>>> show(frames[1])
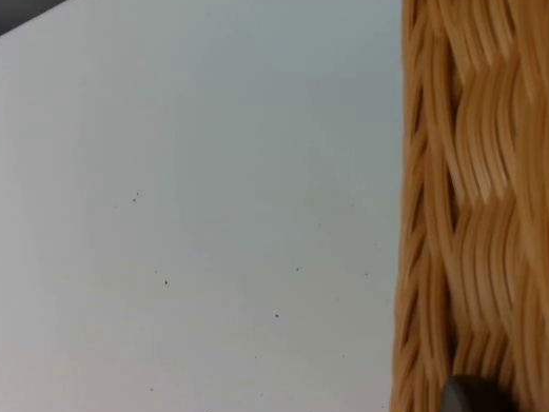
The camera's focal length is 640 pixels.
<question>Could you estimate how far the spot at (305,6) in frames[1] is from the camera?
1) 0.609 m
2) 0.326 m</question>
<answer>2</answer>
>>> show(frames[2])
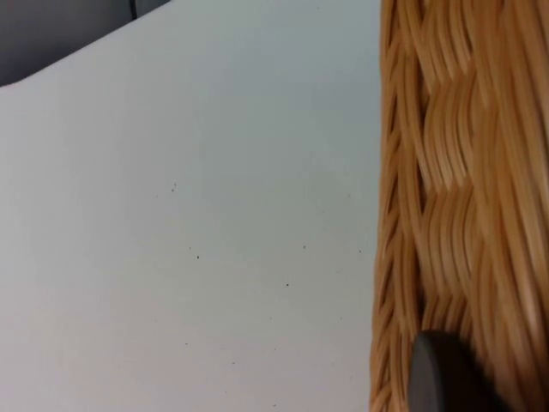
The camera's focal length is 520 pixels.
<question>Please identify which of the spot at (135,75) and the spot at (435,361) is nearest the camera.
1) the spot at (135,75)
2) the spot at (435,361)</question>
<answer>2</answer>
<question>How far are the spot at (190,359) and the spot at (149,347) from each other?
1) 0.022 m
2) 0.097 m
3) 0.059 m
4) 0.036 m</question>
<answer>1</answer>
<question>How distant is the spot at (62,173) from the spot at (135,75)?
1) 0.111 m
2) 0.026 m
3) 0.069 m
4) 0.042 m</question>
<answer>3</answer>
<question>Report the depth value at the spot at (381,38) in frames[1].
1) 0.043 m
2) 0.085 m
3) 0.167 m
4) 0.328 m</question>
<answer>4</answer>
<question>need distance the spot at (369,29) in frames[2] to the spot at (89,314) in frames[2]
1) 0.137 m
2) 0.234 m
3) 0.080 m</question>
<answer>2</answer>
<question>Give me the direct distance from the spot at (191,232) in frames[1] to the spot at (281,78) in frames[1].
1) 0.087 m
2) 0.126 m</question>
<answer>1</answer>
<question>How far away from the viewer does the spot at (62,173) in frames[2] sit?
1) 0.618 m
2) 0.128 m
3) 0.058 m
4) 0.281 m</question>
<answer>4</answer>
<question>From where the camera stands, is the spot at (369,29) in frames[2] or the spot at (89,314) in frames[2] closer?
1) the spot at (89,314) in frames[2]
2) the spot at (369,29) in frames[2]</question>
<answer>1</answer>
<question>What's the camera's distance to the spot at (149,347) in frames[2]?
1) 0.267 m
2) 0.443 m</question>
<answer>1</answer>
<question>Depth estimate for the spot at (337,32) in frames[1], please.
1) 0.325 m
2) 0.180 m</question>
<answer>1</answer>
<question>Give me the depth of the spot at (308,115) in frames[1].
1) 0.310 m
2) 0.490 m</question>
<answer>1</answer>
